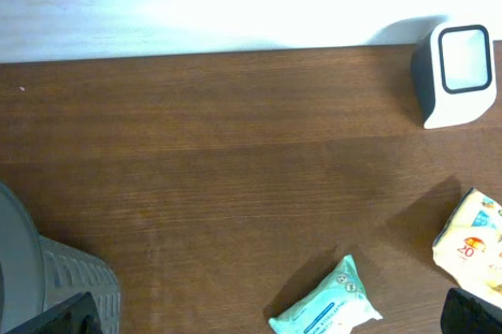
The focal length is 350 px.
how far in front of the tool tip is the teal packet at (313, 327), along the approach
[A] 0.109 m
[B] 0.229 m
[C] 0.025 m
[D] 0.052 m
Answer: [B]
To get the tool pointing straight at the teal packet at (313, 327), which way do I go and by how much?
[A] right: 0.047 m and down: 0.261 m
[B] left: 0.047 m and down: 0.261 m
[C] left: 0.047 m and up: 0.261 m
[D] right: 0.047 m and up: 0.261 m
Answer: [A]
